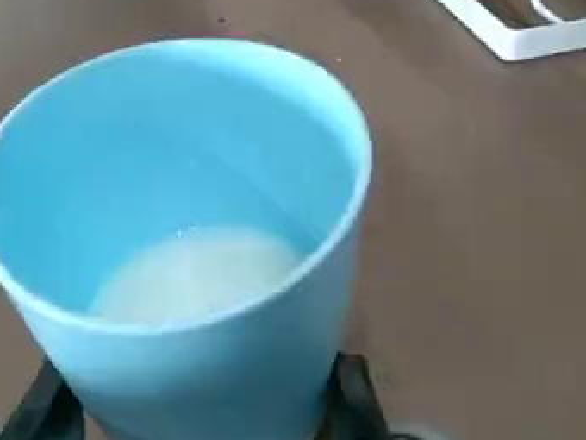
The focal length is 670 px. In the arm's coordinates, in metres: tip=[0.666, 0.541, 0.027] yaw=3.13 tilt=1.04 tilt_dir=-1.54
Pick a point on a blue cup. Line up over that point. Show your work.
Blue cup: pixel (193, 264)
Where the gripper would land: (219, 424)
Error right in the picture ≈ -0.003 m
Error up in the picture ≈ 0.020 m
Picture right, in the arm's axes = (cos(yaw), sin(yaw)) = (cos(3.13), sin(3.13)) = (-1.000, 0.012)
Picture up, in the arm's axes = (-sin(yaw), cos(yaw)) = (-0.012, -1.000)
Move = error right × picture right + error up × picture up = -0.003 × (-1.000, 0.012) + 0.020 × (-0.012, -1.000) = (0.003, -0.020) m
Goal = tip + move = (0.666, 0.541) + (0.003, -0.020) = (0.669, 0.521) m
Distance to move = √(0.003² + (-0.020)²) = 0.02022 m
Lined up before moving (within 0.02 m)? 0.02022 ≥ 0.02, so no
